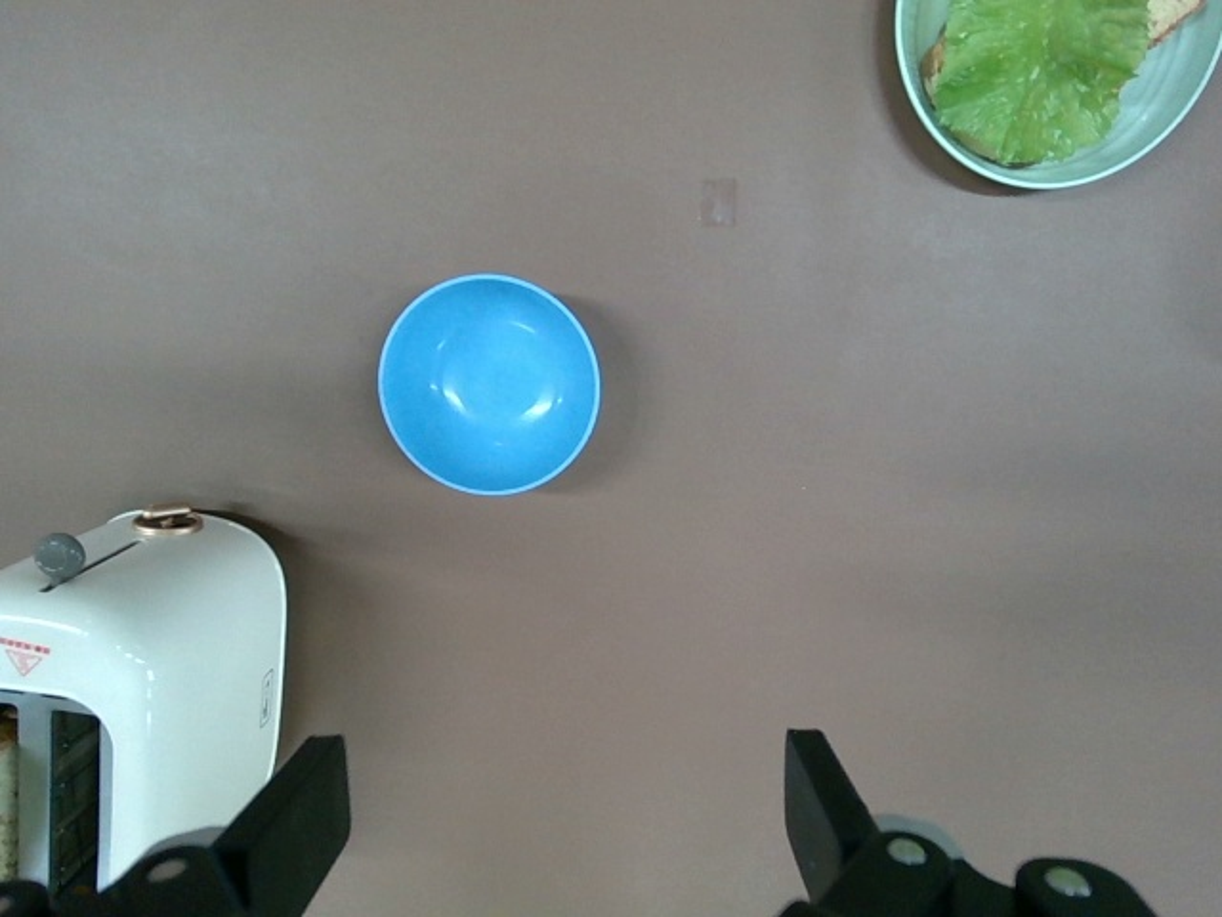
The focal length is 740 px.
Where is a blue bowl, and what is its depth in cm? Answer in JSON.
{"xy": [489, 383], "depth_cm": 49.6}
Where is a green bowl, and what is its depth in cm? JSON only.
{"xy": [1156, 100], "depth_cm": 46.0}
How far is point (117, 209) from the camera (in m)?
0.481
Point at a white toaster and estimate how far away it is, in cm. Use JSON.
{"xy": [142, 663], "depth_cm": 37.9}
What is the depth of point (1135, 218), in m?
0.483
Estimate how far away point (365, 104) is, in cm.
46.7
